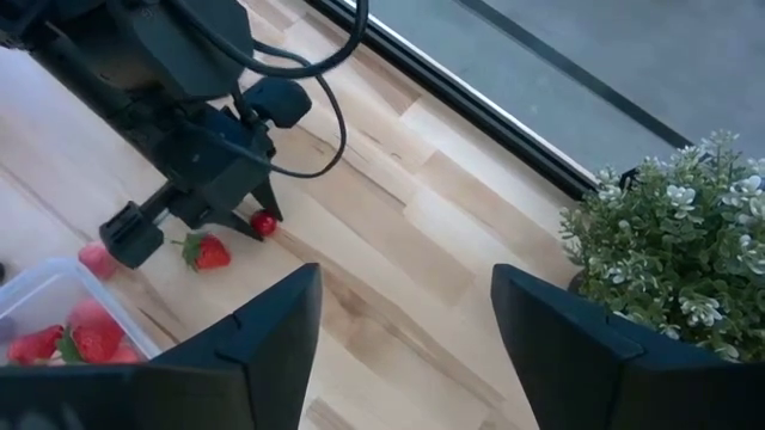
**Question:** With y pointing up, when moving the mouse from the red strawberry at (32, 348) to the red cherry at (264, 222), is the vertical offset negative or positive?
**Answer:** positive

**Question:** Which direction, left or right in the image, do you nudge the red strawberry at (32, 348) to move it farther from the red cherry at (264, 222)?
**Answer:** left

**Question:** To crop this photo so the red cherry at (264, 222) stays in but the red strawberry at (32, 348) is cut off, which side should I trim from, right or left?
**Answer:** left

